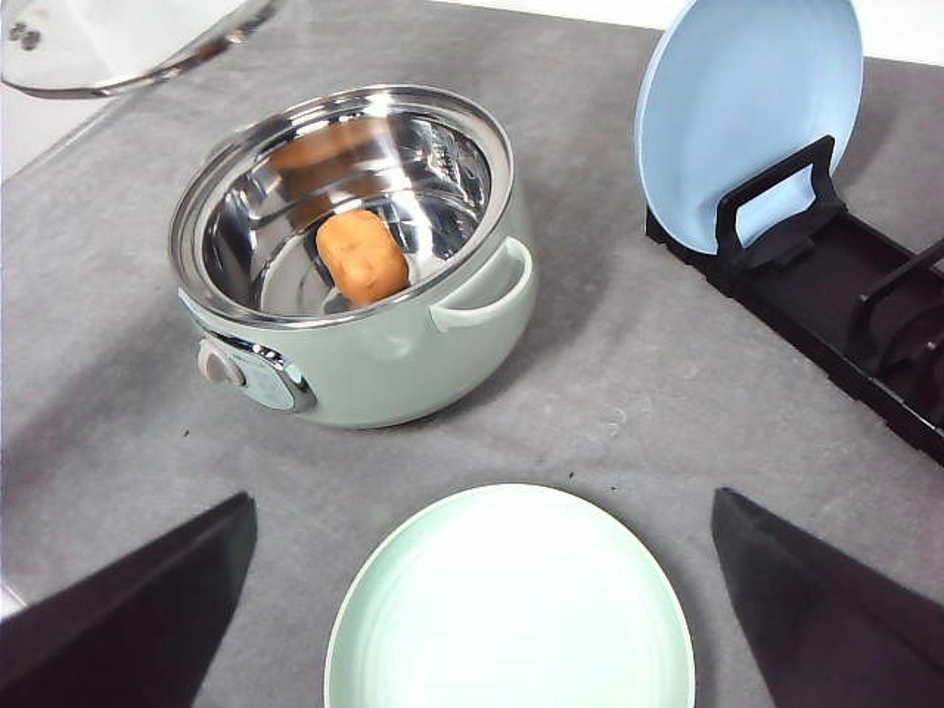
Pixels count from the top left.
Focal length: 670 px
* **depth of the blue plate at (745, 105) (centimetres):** 49
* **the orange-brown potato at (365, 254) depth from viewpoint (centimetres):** 47
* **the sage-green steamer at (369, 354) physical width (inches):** 9
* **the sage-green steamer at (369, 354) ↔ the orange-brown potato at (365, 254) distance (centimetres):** 10
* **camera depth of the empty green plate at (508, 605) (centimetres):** 40
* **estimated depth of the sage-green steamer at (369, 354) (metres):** 0.40
